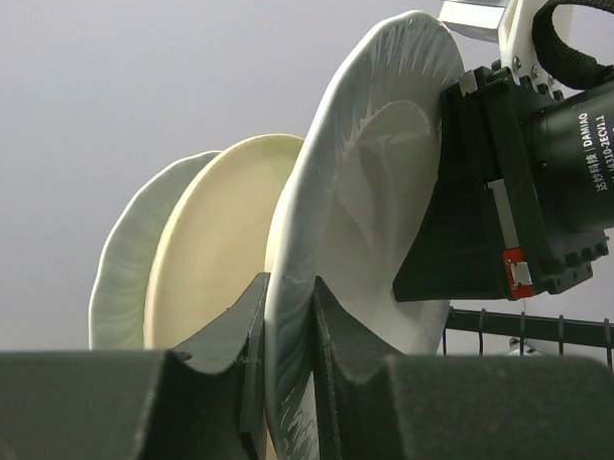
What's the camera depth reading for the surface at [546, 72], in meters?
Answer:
0.178
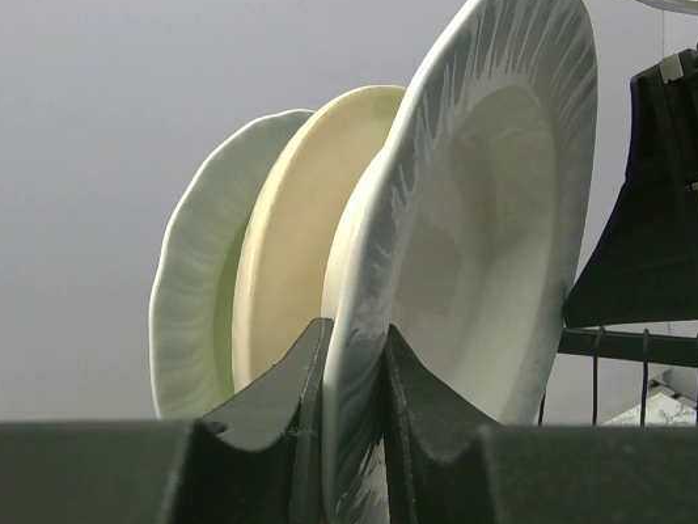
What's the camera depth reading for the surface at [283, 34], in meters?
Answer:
0.392
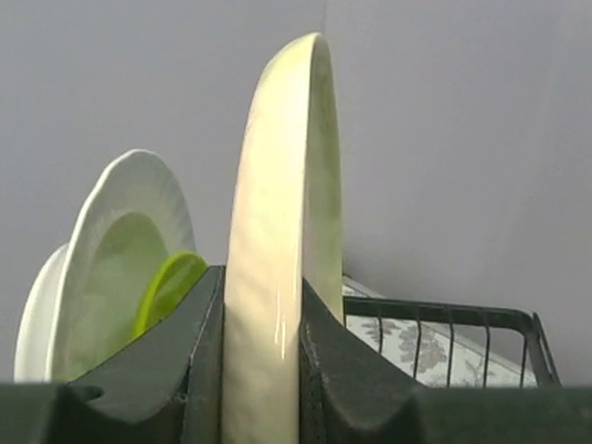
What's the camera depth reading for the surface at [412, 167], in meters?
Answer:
0.676
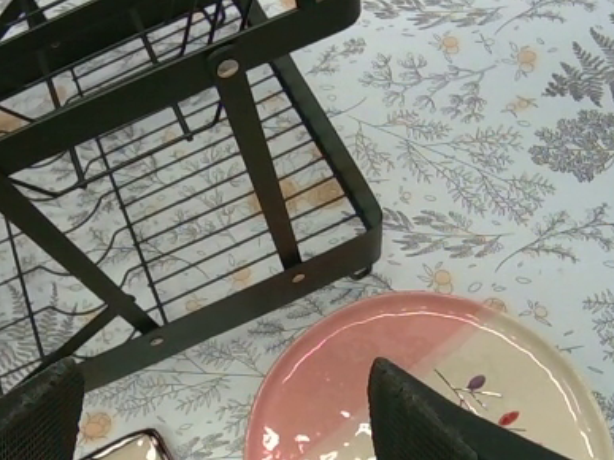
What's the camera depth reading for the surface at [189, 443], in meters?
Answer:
0.392
